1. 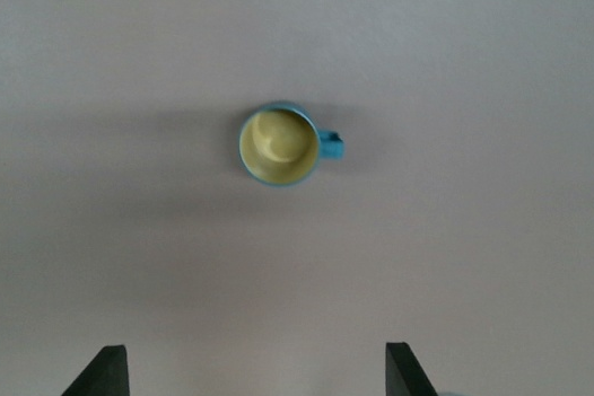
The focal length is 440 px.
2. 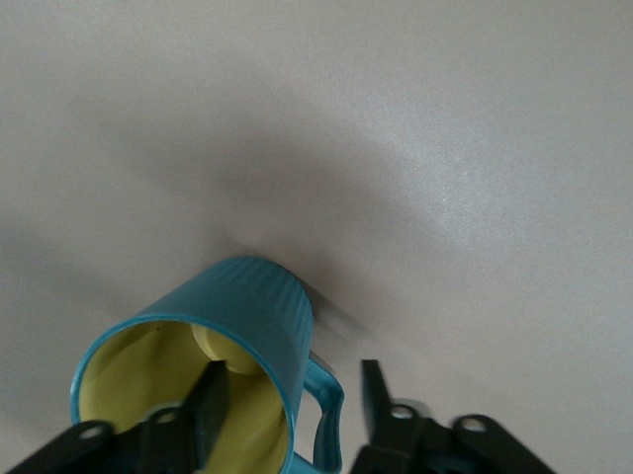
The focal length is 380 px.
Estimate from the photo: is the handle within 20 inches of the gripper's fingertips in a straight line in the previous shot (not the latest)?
Yes
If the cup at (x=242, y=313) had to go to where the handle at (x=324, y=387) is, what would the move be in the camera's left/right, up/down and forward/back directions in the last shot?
1.2 inches right / 2.2 inches down / 2.8 inches forward
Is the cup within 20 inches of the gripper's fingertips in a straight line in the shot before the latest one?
Yes
